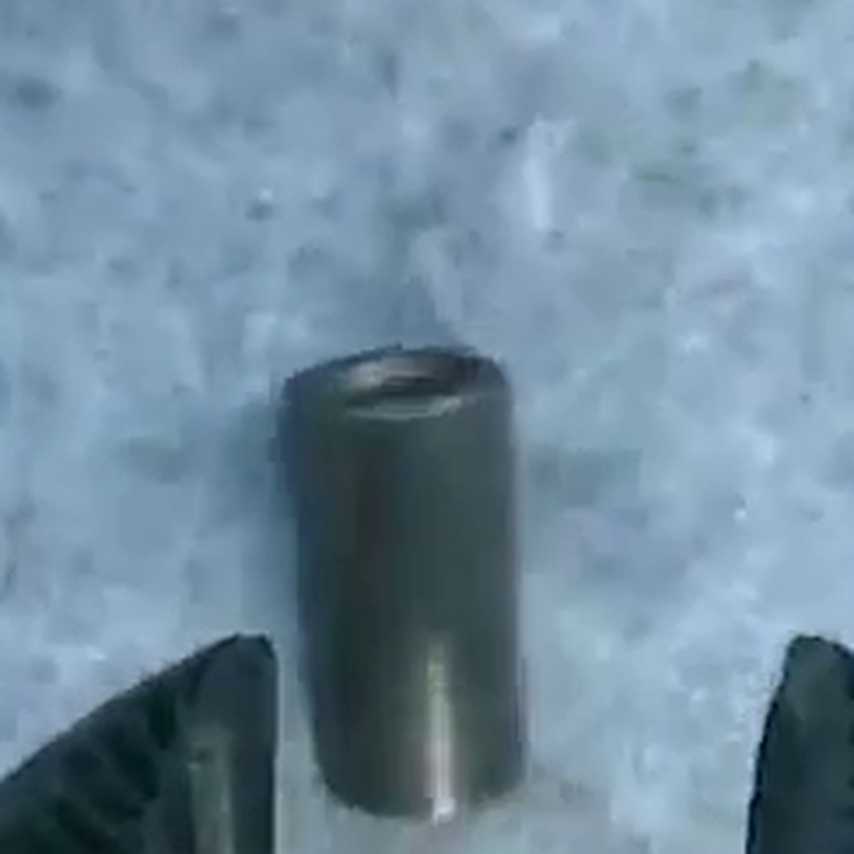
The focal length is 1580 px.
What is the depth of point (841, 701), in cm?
11.5
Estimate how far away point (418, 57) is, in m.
0.127
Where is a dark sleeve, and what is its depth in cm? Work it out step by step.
Location: (404, 582)
Edge pixels: (394, 348), (408, 816)
Span in pixels = √((408 - 394)² + (816 - 348)²) = 468 px
Real span ≈ 3.8 cm
Distance from the camera = focal length × real span / span in pixels = 1580 × 3.8 / 468 = 12.8 cm
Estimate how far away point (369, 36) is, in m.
0.126
